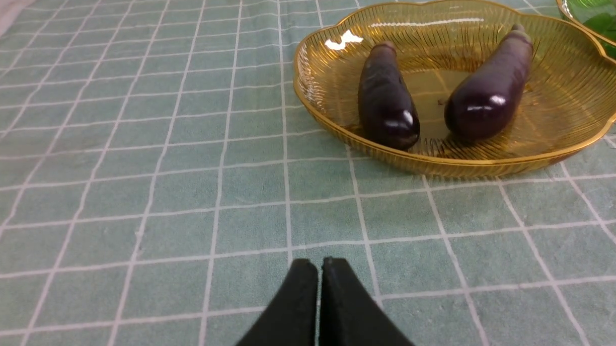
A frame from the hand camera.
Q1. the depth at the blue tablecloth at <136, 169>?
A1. 0.34 meters

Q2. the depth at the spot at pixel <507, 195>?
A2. 0.30 meters

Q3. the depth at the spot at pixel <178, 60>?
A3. 0.47 meters

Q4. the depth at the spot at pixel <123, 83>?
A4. 0.44 meters

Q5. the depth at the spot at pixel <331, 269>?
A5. 0.11 meters

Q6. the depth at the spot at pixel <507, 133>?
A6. 0.34 meters

